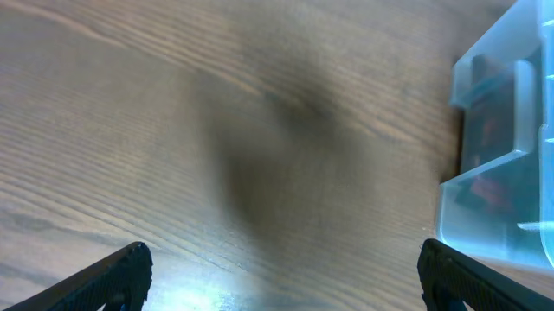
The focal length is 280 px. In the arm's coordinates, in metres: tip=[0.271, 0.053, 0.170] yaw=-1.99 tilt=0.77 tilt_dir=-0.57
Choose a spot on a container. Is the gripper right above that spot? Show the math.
Container: at (495, 217)
Spot straight below the gripper: (249, 246)
Gap right in the image ~ 0.206 m
Gap up in the image ~ 0.025 m
Image right, in the arm's axes = (cos(yaw), sin(yaw)) = (cos(-1.99), sin(-1.99)) = (-0.407, -0.913)
Image up, in the arm's axes = (-sin(yaw), cos(yaw)) = (0.913, -0.407)
Move = gap right * image right + gap up * image up = 0.206 * (-0.407, -0.913) + 0.025 * (0.913, -0.407) = (-0.061, -0.198) m
New position = tip + move = (0.271, 0.053) + (-0.061, -0.198) = (0.210, -0.145) m
Distance to move = sqrt((-0.061)**2 + (-0.198)**2) = 0.207 m
Lined up (within 0.02 m)? 0.207 >= 0.02, so no
